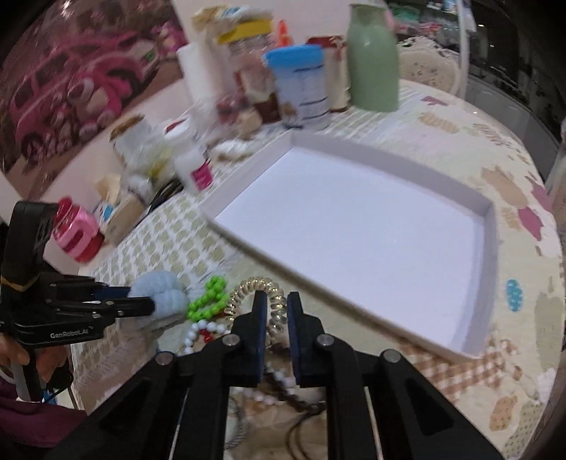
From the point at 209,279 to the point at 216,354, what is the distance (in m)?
0.17

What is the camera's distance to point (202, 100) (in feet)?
1.18

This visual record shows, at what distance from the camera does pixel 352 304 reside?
15.5 cm

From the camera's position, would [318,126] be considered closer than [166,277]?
No

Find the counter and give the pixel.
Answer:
[512, 212]

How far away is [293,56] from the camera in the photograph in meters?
0.26

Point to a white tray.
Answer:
(489, 226)

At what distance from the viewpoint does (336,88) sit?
0.36 m

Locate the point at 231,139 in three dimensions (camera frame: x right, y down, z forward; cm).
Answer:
(-8.3, -20.5, 39.4)

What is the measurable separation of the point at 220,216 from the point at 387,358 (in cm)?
26.2

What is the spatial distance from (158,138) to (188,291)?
0.29 meters

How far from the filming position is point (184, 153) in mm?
276

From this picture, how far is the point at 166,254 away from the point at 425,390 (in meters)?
0.30

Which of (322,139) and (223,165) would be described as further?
(223,165)

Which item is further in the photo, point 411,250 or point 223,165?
point 223,165

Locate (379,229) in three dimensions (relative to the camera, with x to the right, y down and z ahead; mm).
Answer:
(118, -14, 219)

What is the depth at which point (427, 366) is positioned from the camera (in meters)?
0.13

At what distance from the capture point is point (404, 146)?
0.30 m

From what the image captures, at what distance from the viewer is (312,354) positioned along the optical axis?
70mm
